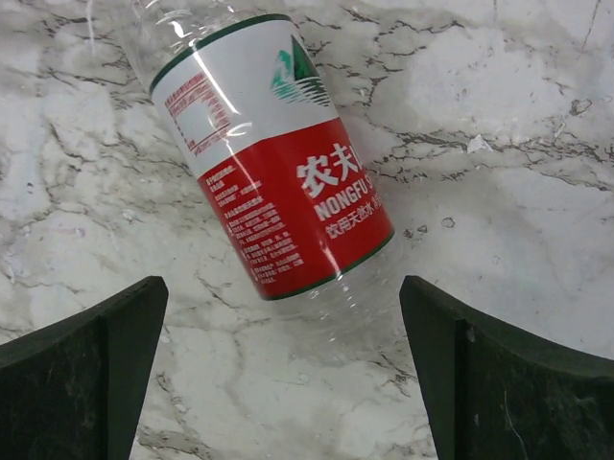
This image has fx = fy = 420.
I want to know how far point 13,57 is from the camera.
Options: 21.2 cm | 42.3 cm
21.2 cm

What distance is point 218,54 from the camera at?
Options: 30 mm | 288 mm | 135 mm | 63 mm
135 mm

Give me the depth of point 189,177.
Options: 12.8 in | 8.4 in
8.4 in

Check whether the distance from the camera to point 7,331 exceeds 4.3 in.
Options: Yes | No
Yes

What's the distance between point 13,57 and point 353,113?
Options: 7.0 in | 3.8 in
7.0 in

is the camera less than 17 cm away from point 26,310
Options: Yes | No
No

